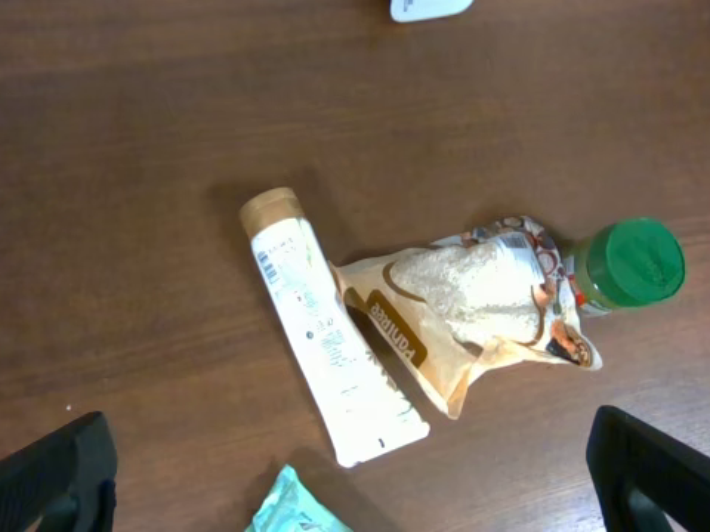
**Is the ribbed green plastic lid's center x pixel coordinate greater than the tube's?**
Yes

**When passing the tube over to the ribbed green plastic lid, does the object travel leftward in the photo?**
No

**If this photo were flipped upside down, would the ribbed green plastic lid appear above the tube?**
No

